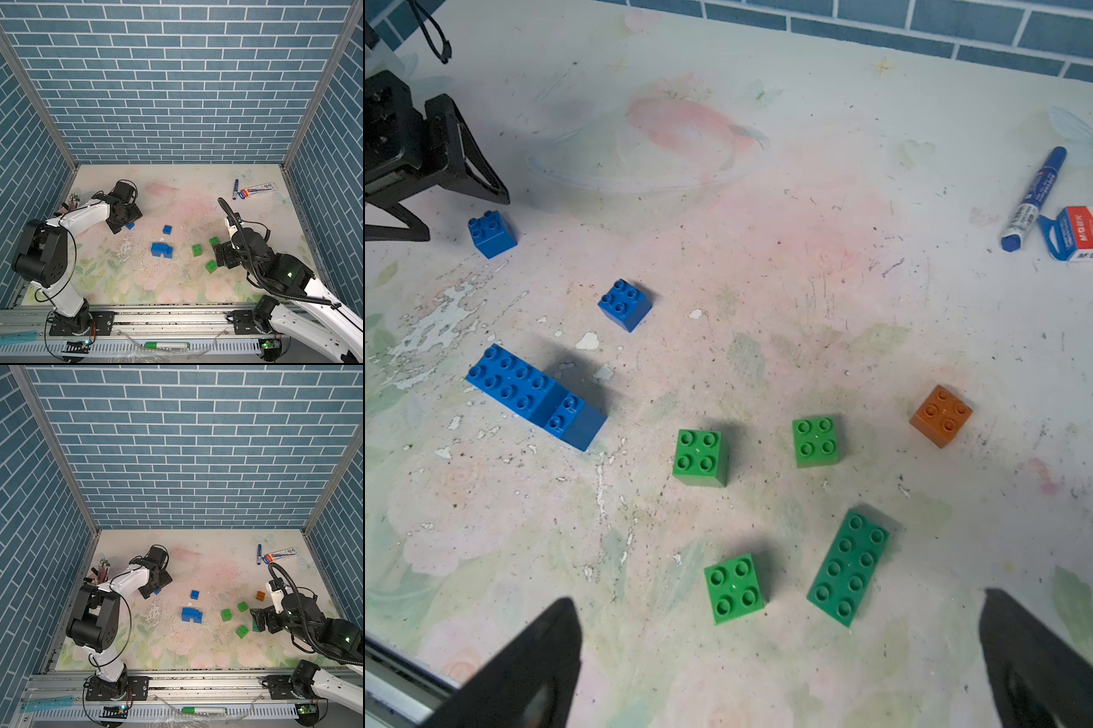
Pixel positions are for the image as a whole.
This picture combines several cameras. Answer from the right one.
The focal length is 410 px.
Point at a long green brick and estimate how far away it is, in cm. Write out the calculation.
Position in the image: (850, 567)
Endpoints: (826, 557), (871, 578)
Apparent span = sqrt((871 - 826)^2 + (578 - 557)^2) = 50 px
True span ≈ 3.2 cm
Distance = focal length * true span / apparent span = 410 * 3.2 / 50 = 26.2 cm
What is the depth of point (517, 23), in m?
0.589
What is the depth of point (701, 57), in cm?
52.7
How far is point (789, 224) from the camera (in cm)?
41.3
